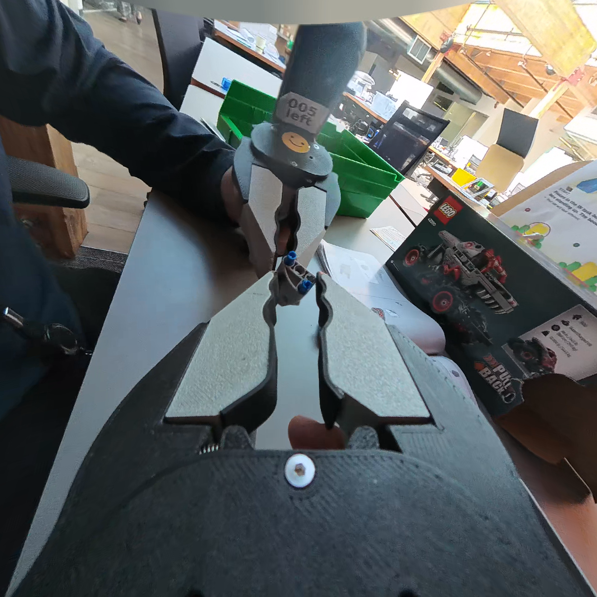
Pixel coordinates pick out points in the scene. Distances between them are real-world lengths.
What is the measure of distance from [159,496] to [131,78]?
38.1 centimetres

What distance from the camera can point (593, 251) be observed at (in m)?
0.34

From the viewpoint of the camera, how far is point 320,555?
40 mm

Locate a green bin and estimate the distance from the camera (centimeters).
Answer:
(355, 174), 41.7 centimeters

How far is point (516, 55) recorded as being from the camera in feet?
15.77

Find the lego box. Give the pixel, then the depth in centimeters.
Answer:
[484, 290], 30.0 centimeters

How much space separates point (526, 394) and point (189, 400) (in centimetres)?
37.1

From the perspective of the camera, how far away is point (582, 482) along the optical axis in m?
0.28

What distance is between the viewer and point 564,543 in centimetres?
21.7

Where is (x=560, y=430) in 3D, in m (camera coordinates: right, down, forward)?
(0.303, 0.153, 0.289)

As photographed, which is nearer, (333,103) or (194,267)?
(333,103)

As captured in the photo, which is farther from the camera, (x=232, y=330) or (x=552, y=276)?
(x=552, y=276)

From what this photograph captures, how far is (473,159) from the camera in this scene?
4178 millimetres

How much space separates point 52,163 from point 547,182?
125.6 centimetres

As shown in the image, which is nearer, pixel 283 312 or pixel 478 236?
pixel 283 312

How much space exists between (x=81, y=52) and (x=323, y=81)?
254 mm

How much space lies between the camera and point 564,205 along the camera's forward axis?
0.38 m

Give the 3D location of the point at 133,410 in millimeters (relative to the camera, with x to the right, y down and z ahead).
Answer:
(-43, 29, 65)

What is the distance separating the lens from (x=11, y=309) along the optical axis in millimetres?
181
